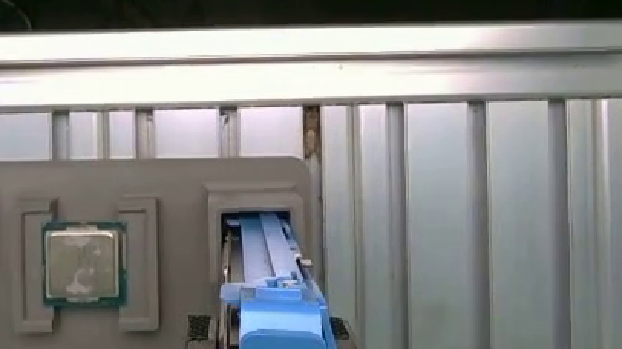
Query: will need to grip the processor chip near x=83, y=265, how wide is it
Result: approximately 36mm
Query: Figure out whether the disk near x=264, y=253 or the grey fixture tray near x=86, y=187 is nearer the camera.
Result: the disk
